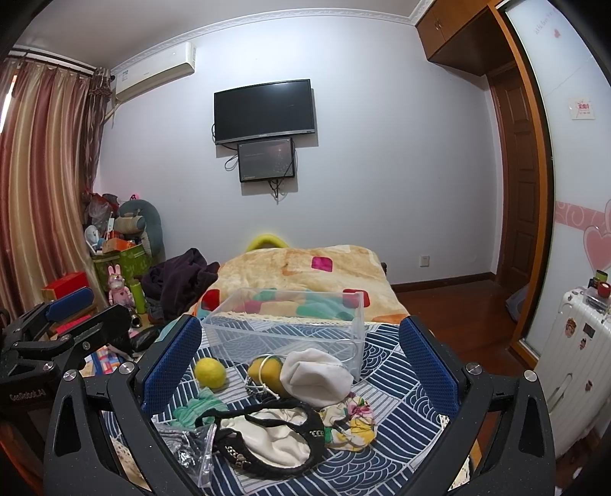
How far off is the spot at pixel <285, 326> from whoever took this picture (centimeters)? 46.4 cm from the camera.
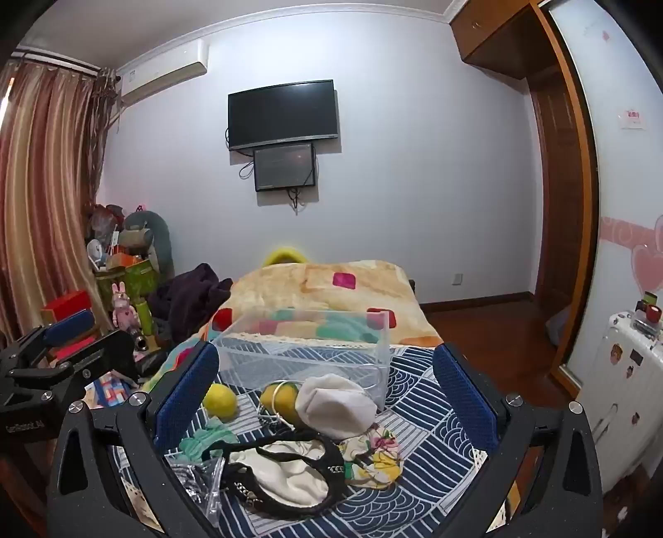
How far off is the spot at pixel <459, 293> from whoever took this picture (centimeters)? 181.3 cm from the camera.
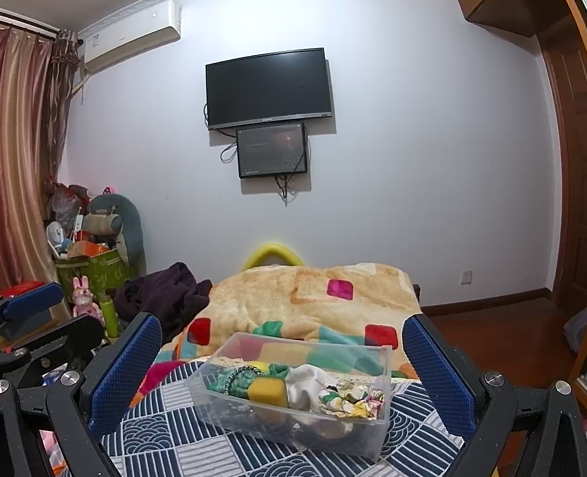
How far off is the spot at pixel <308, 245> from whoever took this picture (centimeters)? 171.2 cm from the camera.
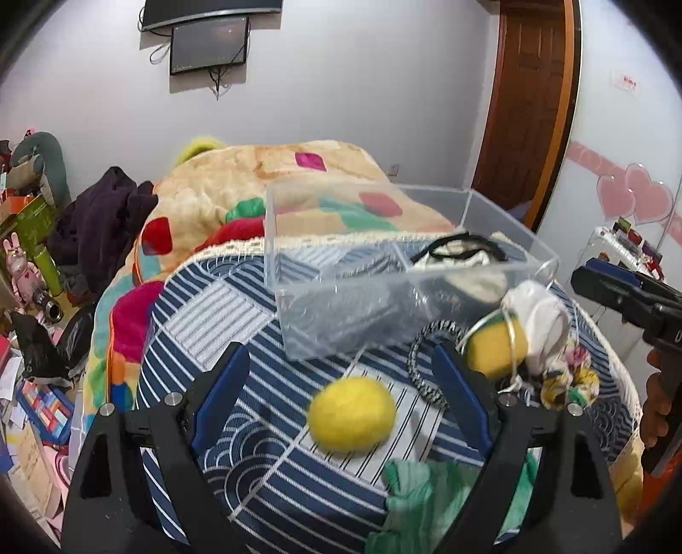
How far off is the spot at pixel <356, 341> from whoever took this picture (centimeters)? 17.7 cm from the camera.
